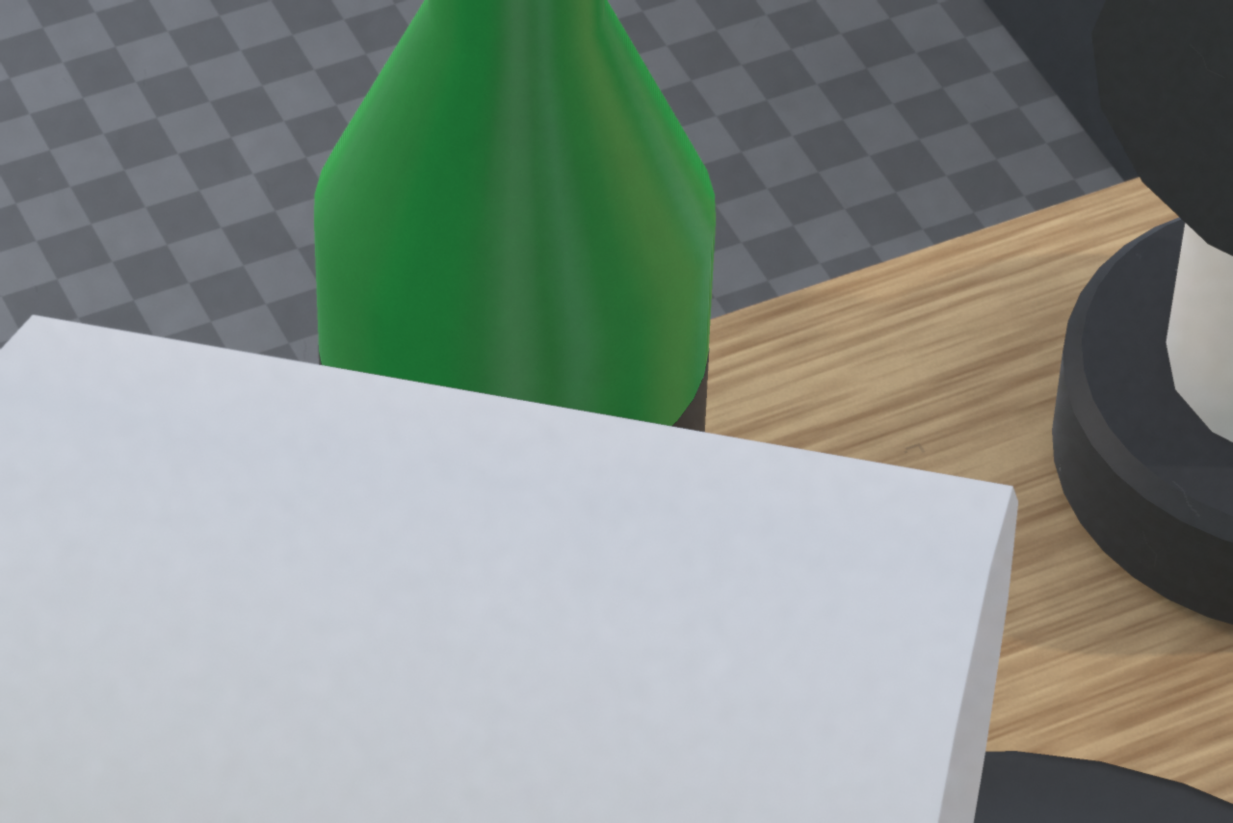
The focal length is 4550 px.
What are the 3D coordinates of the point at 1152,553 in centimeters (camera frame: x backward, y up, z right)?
(-103.0, -3.2, 12.1)

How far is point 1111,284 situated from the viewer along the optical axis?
3.476 ft

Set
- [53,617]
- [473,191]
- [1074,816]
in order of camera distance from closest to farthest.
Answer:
1. [53,617]
2. [473,191]
3. [1074,816]

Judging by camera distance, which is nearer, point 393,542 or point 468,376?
point 393,542

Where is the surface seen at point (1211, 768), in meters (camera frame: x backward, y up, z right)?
(-1.007, -0.079, 0.132)

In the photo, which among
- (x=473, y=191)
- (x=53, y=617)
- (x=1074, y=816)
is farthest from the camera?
(x=1074, y=816)

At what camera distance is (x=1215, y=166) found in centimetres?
95.4

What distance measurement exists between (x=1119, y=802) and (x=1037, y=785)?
1.8 centimetres

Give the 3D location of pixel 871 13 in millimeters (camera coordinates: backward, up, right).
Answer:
(-2116, 185, 119)

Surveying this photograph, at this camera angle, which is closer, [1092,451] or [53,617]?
[53,617]

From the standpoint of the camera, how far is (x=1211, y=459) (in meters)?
1.023

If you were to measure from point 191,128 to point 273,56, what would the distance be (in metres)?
0.060

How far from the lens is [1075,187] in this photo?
204.1 centimetres

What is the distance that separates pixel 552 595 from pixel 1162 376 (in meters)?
0.597

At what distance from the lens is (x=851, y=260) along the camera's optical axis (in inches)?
79.00

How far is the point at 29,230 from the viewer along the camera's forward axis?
200.8cm

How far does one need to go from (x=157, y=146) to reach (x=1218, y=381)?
108.9 cm

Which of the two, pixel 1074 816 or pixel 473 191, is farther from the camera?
pixel 1074 816

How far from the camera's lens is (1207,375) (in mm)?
1021

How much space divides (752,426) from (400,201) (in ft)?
0.849

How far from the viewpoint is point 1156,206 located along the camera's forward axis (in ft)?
3.699

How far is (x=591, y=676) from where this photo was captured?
0.452 meters

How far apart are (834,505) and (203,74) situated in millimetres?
1628
